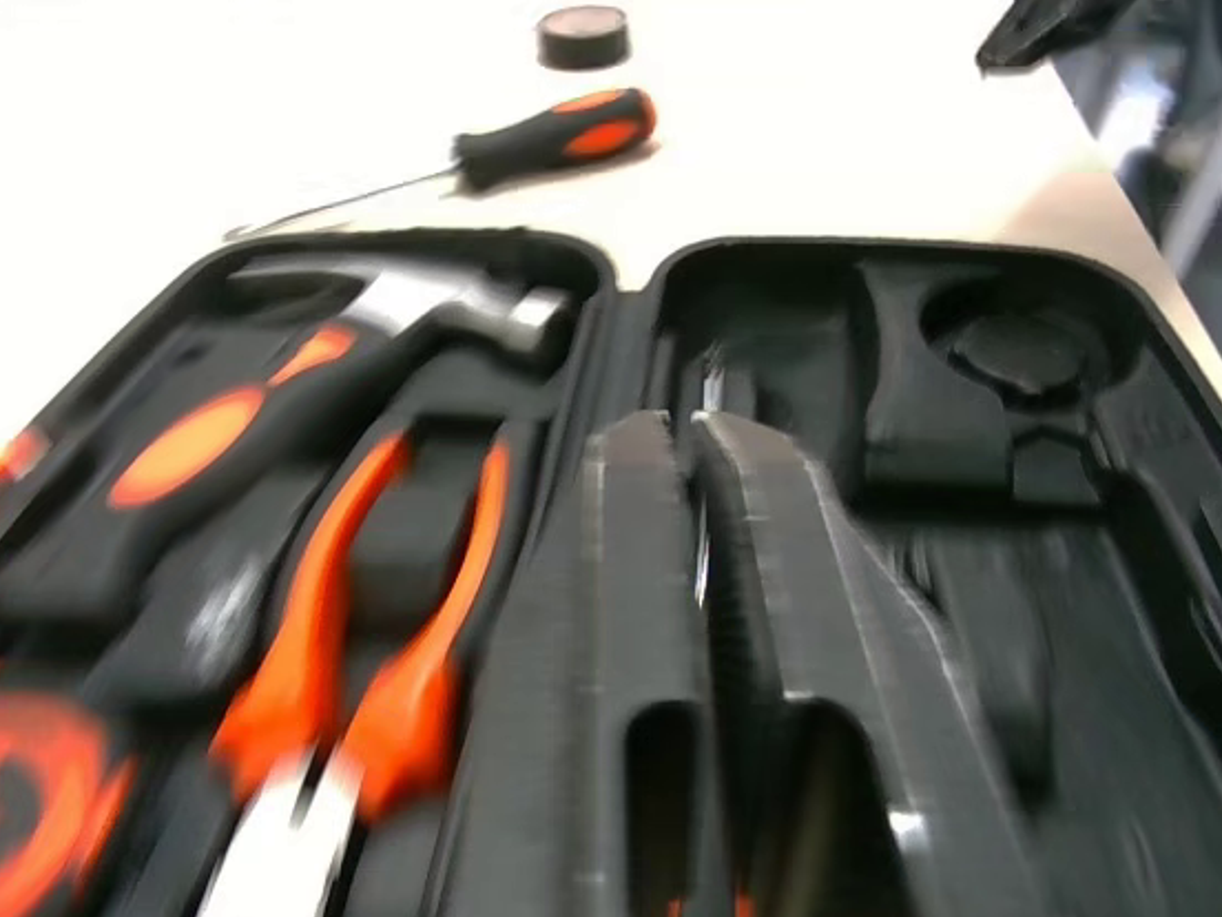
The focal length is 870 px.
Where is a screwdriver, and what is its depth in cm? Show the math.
Position in the image: (603, 125)
Endpoints: (231, 236), (653, 110)
Apparent size = sqrt((653 - 231)^2 + (236 - 110)^2) = 440 px
Physical size: about 17.0 cm
Depth = focal length * physical size / apparent size = 870 * 17.0 / 440 = 33.6 cm
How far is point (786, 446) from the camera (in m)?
0.079
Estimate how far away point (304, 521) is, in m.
0.192
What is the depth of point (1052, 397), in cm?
22.5
